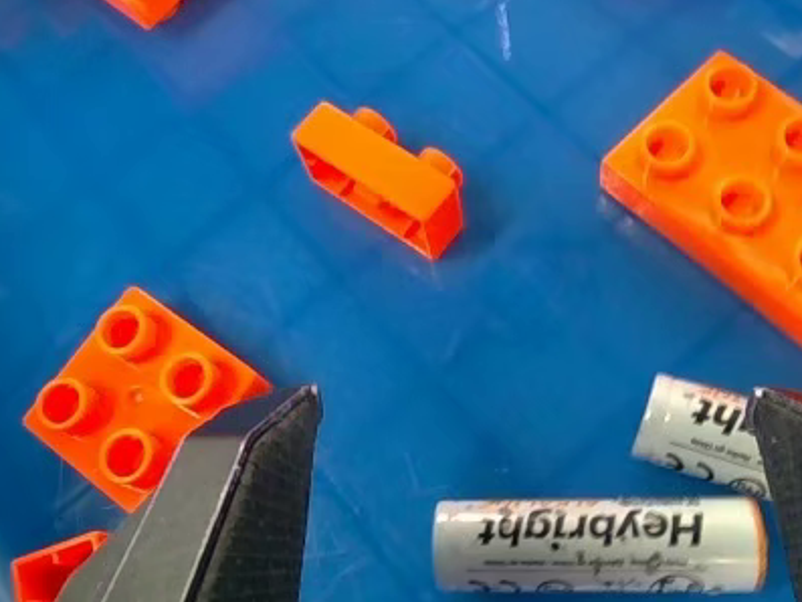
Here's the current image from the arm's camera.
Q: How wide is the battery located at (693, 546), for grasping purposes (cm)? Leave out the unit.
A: 1.3
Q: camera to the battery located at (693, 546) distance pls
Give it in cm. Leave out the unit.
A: 11.3
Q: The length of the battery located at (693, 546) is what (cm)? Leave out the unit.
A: 4.8
